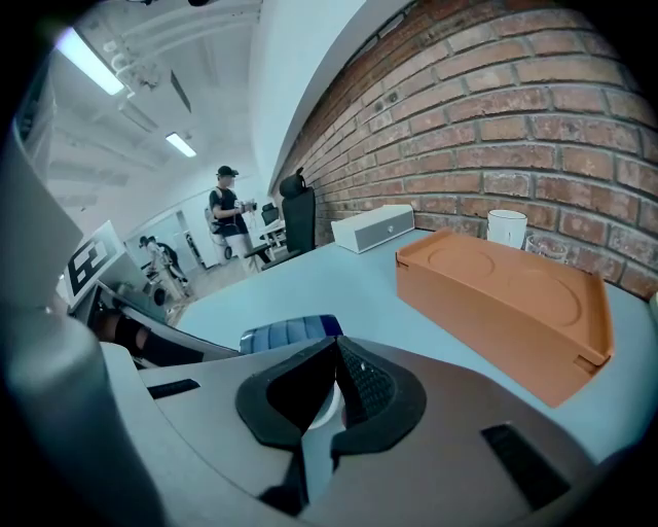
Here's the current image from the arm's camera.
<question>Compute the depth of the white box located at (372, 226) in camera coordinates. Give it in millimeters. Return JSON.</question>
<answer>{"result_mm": 409}</answer>
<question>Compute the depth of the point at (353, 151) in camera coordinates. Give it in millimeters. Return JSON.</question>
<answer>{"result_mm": 592}</answer>
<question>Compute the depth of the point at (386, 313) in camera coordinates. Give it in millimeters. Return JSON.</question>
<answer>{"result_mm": 211}</answer>
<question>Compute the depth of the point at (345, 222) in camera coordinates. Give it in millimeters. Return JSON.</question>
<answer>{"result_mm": 461}</answer>
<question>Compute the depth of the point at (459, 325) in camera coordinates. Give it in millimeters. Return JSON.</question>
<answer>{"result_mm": 133}</answer>
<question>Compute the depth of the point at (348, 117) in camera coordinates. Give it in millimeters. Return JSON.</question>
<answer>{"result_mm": 515}</answer>
